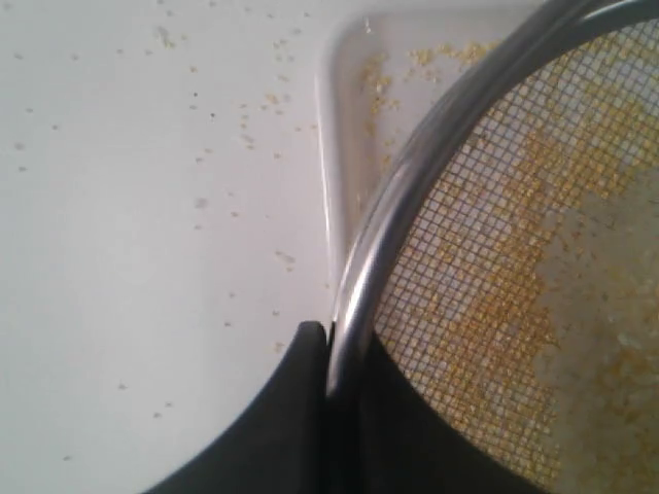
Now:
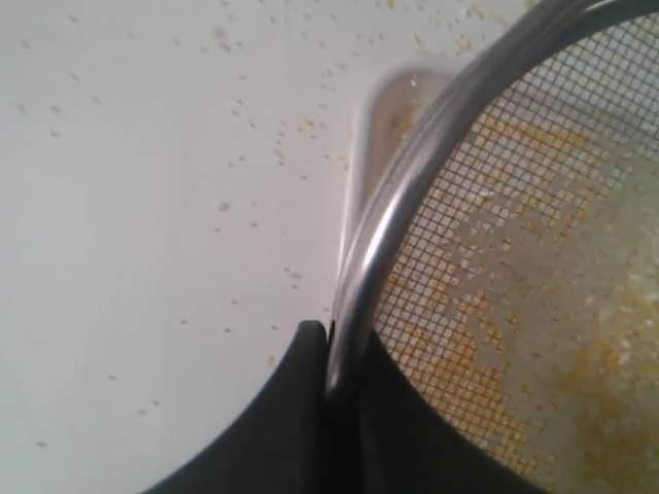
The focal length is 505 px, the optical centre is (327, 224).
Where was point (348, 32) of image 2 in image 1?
out of view
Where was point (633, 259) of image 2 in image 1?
out of view
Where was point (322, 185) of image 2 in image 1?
[297, 161]
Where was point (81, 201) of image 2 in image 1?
[63, 224]
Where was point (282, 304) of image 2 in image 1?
[279, 289]
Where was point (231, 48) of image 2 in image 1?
[176, 41]
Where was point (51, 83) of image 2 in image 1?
[12, 117]
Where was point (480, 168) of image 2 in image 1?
hidden
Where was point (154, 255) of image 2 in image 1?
[143, 264]
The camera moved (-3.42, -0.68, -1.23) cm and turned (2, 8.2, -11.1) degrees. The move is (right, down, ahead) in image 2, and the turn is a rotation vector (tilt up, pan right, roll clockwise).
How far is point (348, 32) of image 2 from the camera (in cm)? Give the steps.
Match in image 1: out of view, so can't triangulate
Depth by eye ≈ 21.7 cm
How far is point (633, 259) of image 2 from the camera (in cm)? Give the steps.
Match in image 1: out of view, so can't triangulate
Depth by eye ≈ 20.9 cm
